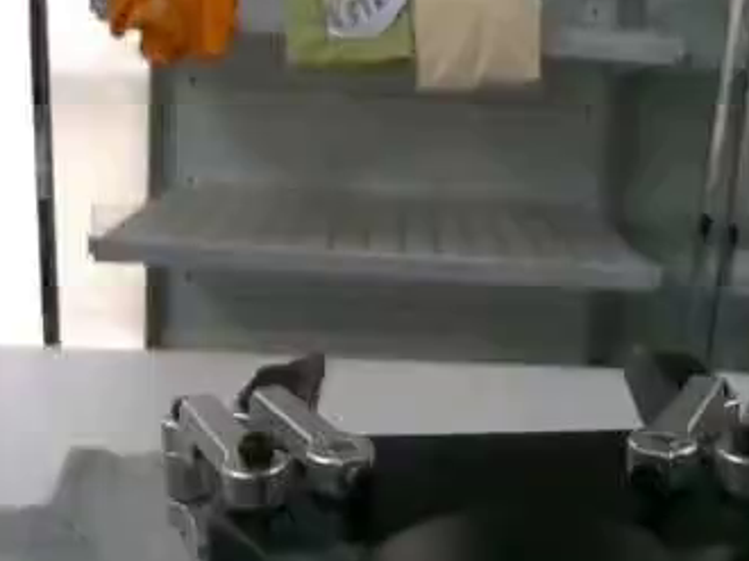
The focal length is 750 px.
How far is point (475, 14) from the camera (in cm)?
112.4
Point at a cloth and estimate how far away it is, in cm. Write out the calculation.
Pixel: (475, 19)
Opposite edges: (416, 36), (539, 36)
Apparent size = 539 - 416 = 123 px
Actual size ≈ 18.4 cm
Distance = focal length × actual size / apparent size = 750 × 18.4 / 123 = 112.2 cm
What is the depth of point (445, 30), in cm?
111.9
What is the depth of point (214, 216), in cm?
131.5
